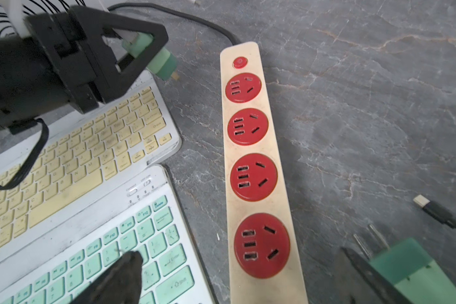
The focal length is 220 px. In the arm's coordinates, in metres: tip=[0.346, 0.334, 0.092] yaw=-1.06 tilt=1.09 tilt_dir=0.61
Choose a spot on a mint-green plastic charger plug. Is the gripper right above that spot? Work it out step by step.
Mint-green plastic charger plug: at (162, 64)
Where the gripper would land: (254, 273)
Error right in the image: about -0.096 m
Error up in the image: about 0.188 m
Image right, in the arm's axes = (cos(yaw), sin(yaw)) = (cos(-1.06), sin(-1.06)) = (0.489, -0.872)
Image up, in the arm's axes = (-sin(yaw), cos(yaw)) = (0.872, 0.489)
Move = error right * image right + error up * image up = -0.096 * (0.489, -0.872) + 0.188 * (0.872, 0.489) = (0.117, 0.176) m
New position = tip + move = (0.346, 0.334) + (0.117, 0.176) = (0.463, 0.510) m
Length of the move = sqrt(0.117^2 + 0.176^2) = 0.211 m
Lined up (within 0.02 m)? 0.211 >= 0.02, so no
